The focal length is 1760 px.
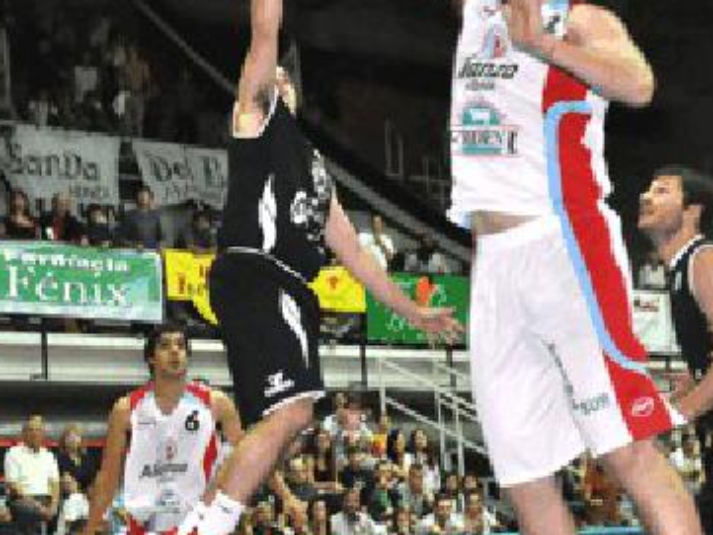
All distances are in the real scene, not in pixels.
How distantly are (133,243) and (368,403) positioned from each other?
12.0 ft

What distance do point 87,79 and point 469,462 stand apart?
6219 mm

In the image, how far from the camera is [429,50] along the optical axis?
2654cm

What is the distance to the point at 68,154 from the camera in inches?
730

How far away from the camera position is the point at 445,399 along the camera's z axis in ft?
62.7

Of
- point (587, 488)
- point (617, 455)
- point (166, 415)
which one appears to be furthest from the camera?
point (587, 488)

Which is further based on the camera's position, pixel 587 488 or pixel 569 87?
pixel 587 488

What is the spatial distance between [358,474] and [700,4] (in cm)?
1498

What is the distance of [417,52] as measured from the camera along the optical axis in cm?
2629

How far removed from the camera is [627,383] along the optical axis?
4.62m

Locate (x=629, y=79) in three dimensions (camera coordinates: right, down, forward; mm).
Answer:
(686, -472, 4423)

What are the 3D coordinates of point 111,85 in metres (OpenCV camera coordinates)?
(-2.87, -2.13, 20.63)

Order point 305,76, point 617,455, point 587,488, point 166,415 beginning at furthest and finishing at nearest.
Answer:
1. point 305,76
2. point 587,488
3. point 166,415
4. point 617,455

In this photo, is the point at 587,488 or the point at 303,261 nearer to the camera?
the point at 303,261

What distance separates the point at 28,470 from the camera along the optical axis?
40.3ft

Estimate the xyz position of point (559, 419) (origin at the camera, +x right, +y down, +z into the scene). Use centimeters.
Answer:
(55, 41, 478)

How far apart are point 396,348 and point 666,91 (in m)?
11.3

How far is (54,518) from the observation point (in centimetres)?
1225

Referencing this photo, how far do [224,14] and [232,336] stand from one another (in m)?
18.9

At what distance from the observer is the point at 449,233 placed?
2295 cm

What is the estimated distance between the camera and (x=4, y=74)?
1986 cm

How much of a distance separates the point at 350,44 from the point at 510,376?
21.0 meters
